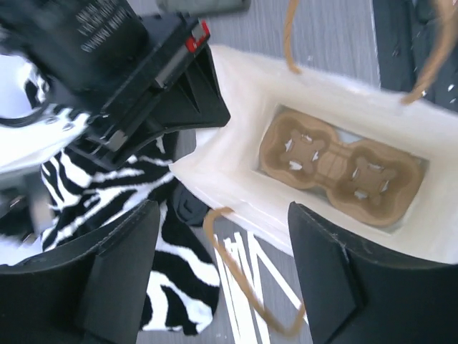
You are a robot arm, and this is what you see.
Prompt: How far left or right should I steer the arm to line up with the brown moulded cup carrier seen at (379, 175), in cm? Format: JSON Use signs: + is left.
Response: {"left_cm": -21.4}

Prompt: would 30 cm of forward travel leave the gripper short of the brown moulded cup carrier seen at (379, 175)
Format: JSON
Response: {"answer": false}

